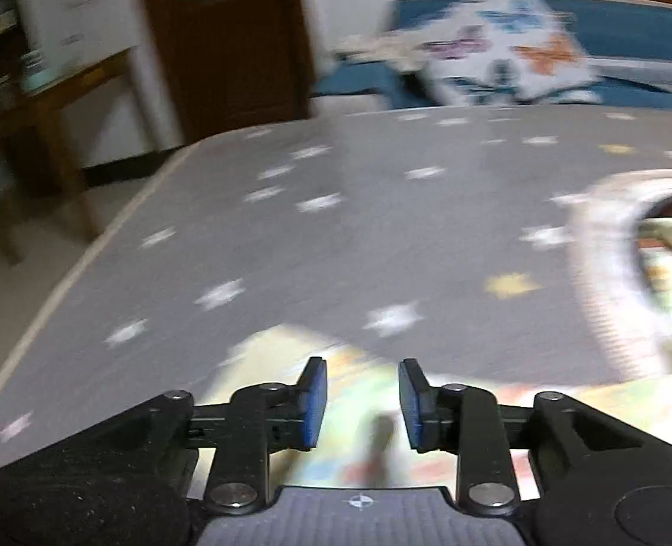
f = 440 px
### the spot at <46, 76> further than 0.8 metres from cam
Yes

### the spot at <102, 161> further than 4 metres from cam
No

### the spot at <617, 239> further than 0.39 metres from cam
No

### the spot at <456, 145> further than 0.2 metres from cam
Yes

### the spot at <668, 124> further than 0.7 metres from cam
No

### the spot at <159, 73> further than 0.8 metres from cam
Yes

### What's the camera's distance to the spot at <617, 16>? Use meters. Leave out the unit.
1.3

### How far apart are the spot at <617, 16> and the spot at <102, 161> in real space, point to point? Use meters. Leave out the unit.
2.8

